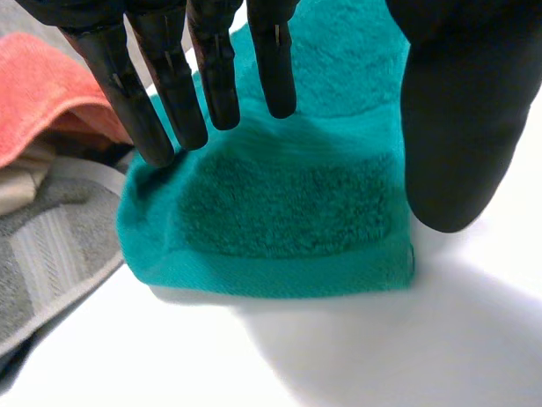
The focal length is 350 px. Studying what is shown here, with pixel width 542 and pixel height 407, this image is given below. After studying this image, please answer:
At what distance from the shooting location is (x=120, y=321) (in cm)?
19.3

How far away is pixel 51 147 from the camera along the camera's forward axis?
0.908 feet

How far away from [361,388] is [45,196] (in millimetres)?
267

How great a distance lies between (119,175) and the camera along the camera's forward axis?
11.23 inches

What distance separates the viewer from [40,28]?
544 mm

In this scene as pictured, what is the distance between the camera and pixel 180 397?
149 mm

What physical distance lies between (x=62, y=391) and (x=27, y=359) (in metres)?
0.04

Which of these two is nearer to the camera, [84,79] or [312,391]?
[312,391]

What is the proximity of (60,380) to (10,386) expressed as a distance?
0.126ft

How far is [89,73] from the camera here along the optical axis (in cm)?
26.3

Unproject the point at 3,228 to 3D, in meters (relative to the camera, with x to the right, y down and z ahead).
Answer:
(-0.199, 0.019, 0.257)

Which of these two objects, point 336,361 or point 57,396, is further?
point 57,396

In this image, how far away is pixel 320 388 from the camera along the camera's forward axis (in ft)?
0.42

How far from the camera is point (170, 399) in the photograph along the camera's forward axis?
150mm

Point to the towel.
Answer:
(281, 210)

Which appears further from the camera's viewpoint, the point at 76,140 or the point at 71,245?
the point at 76,140

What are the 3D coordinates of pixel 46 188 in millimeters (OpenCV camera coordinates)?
(-177, -11, 271)

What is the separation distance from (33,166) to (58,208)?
0.04m
